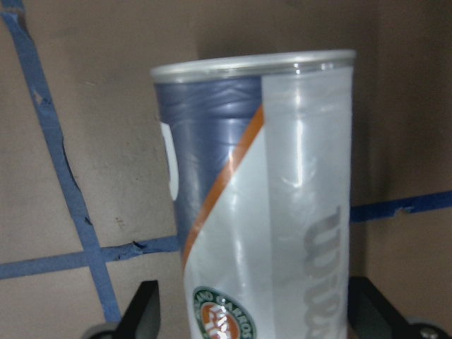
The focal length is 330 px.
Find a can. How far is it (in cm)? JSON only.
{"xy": [256, 126], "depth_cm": 10.5}
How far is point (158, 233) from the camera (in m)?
0.19
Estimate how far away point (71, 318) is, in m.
0.20
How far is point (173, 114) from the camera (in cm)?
11.7
